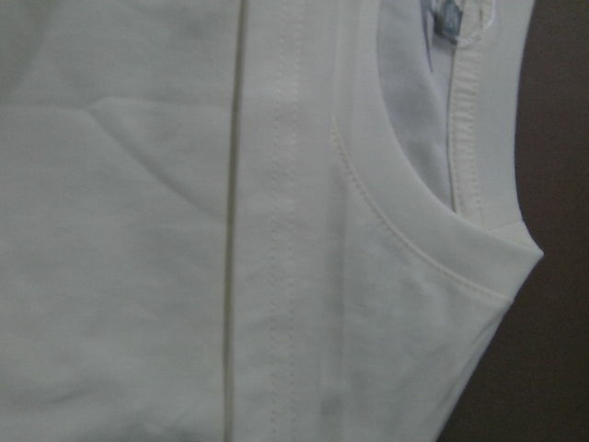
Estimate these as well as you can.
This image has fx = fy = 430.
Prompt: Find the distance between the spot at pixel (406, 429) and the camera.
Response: Roughly 15.3 centimetres

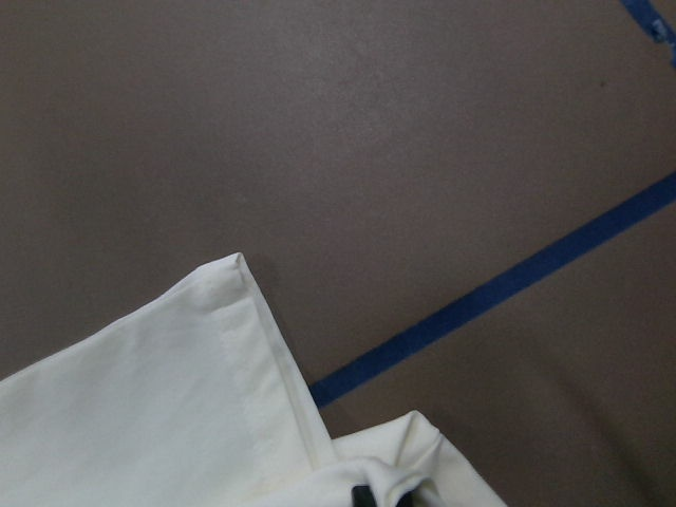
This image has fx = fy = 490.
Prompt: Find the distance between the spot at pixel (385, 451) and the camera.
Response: Roughly 18.0 centimetres

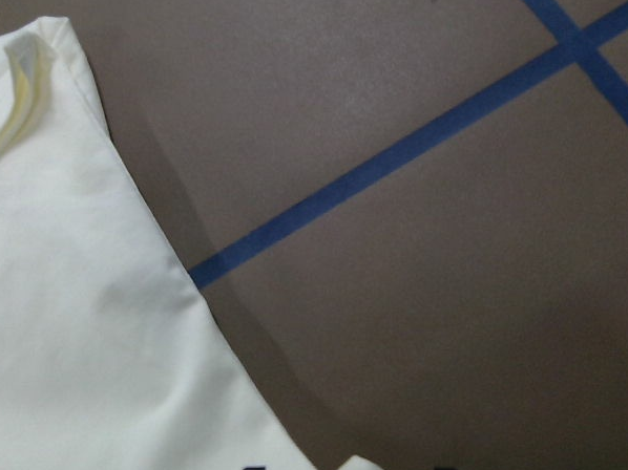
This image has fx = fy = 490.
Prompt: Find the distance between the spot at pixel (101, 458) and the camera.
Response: Roughly 19.5 centimetres

